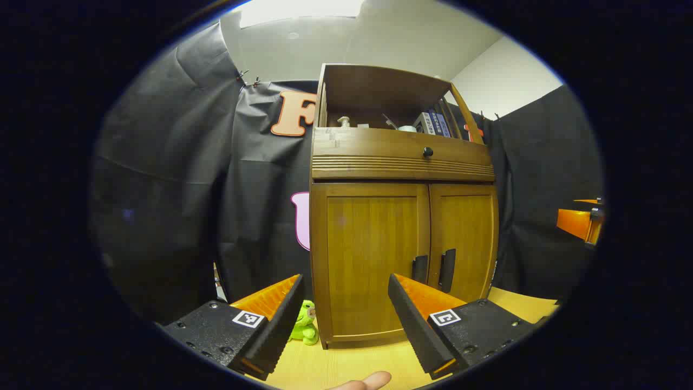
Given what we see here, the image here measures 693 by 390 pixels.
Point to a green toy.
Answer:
[305,327]

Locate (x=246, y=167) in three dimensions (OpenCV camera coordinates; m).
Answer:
(-0.383, -0.127, 0.576)

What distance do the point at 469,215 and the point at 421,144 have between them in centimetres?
23.0

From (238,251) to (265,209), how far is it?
0.682ft

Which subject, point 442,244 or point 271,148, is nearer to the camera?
point 442,244

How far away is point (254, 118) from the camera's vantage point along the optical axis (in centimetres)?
63.5

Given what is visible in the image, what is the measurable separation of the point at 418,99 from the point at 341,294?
892mm

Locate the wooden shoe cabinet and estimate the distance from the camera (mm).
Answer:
(401,163), 353 mm

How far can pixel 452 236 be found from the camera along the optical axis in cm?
33.4

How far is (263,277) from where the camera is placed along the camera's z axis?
562 millimetres

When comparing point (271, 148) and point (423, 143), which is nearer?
point (423, 143)

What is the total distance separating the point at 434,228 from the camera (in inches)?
13.18

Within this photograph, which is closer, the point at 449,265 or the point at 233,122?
the point at 449,265

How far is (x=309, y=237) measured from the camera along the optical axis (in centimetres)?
33.1

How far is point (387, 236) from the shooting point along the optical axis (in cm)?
34.1

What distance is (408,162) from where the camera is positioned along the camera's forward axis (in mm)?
354

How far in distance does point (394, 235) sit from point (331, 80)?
2.177ft

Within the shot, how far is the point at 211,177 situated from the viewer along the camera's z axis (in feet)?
1.389

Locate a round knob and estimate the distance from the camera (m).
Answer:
[427, 152], 0.349 m

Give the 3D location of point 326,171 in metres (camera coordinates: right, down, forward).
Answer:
(-0.040, -0.058, 0.342)
